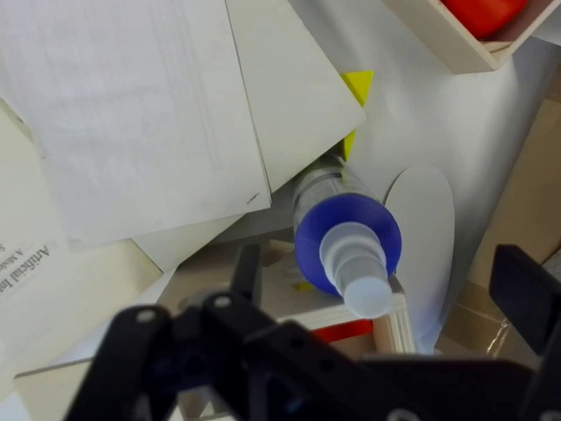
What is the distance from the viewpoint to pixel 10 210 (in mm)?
296

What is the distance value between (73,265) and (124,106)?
0.118 metres

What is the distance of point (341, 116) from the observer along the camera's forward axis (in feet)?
0.971

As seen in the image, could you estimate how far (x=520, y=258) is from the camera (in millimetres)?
139

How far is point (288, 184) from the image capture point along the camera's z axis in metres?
0.327

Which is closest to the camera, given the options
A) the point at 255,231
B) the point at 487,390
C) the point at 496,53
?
the point at 487,390

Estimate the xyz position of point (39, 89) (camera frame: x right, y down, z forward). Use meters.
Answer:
(-0.152, -0.076, 0.276)

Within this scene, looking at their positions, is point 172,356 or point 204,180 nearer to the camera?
point 172,356

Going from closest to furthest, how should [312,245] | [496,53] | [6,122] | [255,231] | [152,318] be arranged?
1. [152,318]
2. [312,245]
3. [496,53]
4. [6,122]
5. [255,231]

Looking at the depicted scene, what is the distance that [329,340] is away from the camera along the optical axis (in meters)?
0.321

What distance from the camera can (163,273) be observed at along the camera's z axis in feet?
1.016

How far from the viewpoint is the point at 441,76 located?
0.326 metres

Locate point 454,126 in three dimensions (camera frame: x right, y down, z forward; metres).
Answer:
(0.138, -0.066, 0.336)

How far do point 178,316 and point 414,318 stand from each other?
0.976 ft

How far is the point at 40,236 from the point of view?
0.300 metres

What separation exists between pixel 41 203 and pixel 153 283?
3.62 inches

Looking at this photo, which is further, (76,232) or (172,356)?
(76,232)

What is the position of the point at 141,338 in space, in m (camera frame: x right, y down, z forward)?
(-0.032, 0.029, 0.100)

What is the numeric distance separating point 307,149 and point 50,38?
0.572ft

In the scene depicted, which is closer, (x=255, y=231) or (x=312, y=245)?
(x=312, y=245)

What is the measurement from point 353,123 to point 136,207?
0.161 m

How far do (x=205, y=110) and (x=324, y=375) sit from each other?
232 millimetres

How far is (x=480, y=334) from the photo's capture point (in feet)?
1.071
